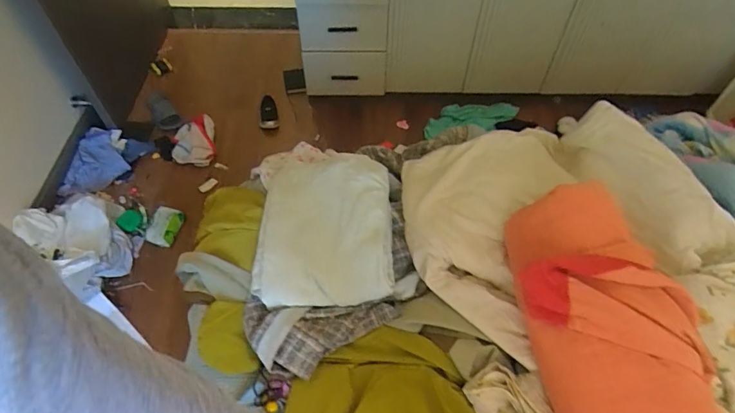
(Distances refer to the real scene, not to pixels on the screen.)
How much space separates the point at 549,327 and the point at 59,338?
25.10 inches

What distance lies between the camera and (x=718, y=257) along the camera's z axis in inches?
29.81

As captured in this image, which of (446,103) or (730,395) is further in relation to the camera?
(446,103)

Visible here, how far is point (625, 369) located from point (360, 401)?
39.8cm

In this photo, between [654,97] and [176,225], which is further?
[654,97]

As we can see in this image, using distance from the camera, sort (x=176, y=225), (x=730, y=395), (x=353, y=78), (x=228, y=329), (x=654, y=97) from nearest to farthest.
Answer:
(x=730, y=395) → (x=228, y=329) → (x=176, y=225) → (x=353, y=78) → (x=654, y=97)

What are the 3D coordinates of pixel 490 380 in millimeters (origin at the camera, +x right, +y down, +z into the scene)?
(191, 270, 692)

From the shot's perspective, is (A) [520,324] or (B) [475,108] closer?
(A) [520,324]

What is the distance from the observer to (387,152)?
108.7cm

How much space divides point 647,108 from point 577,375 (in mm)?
1879

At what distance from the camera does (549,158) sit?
947 millimetres

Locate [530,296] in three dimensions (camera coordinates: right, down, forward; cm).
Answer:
(24.9, 13.8, 68.4)

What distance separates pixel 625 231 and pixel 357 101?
56.21 inches

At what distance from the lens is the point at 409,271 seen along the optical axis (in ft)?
2.889

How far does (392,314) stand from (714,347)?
513 millimetres

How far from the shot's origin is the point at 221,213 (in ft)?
3.461

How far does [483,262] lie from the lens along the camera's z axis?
0.808 meters

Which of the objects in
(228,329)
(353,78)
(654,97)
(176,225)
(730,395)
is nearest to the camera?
(730,395)

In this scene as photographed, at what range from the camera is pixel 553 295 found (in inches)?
26.23

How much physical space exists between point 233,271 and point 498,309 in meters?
0.505

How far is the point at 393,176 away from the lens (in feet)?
3.531

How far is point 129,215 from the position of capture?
5.506ft

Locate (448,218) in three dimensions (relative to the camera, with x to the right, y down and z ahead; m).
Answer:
(0.160, 0.023, 0.881)
